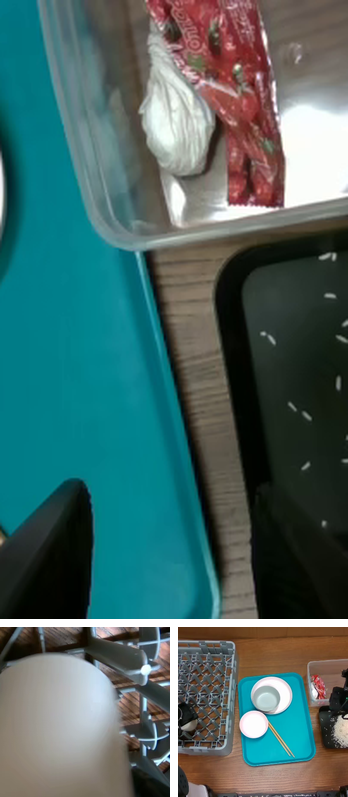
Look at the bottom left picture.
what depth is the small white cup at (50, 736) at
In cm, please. around 7.3 cm
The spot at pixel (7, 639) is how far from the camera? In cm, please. around 14.3 cm
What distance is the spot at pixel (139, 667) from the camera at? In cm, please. around 7.7 cm
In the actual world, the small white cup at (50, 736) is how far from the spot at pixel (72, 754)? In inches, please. around 0.4 in
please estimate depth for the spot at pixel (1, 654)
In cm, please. around 13.6 cm
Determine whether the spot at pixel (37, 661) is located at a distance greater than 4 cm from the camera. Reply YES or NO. YES
